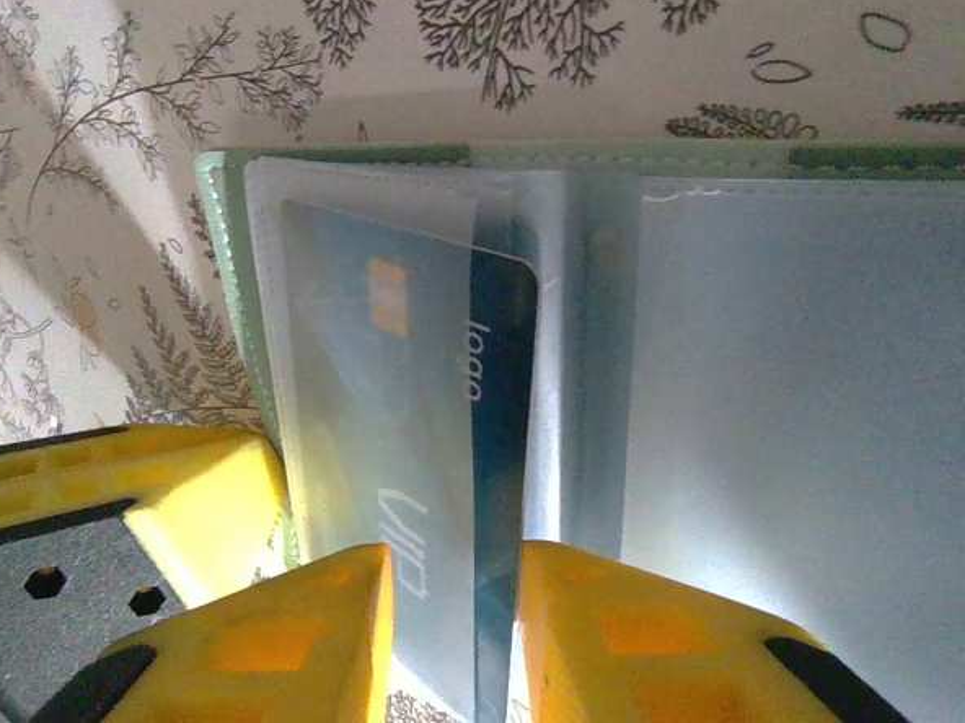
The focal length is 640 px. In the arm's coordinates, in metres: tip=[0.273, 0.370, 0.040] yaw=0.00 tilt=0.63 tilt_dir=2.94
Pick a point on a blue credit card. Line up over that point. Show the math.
Blue credit card: at (504, 432)
Spot straight below the gripper: (488, 542)
Gap right in the image ≈ 0.002 m
Gap up in the image ≈ 0.019 m
Image right, in the arm's axes = (cos(yaw), sin(yaw)) = (cos(0.00), sin(0.00)) = (1.000, 0.000)
Image up, in the arm's axes = (-sin(yaw), cos(yaw)) = (0.000, 1.000)
Move = gap right · image right + gap up · image up = 0.002 · (1.000, 0.000) + 0.019 · (0.000, 1.000) = (0.002, 0.019) m
New position = tip + move = (0.273, 0.370) + (0.002, 0.019) = (0.275, 0.389) m
Distance to move = √(0.002² + 0.019²) = 0.019 m
Lined up already (within 0.02 m)? 0.019 < 0.02, so yes
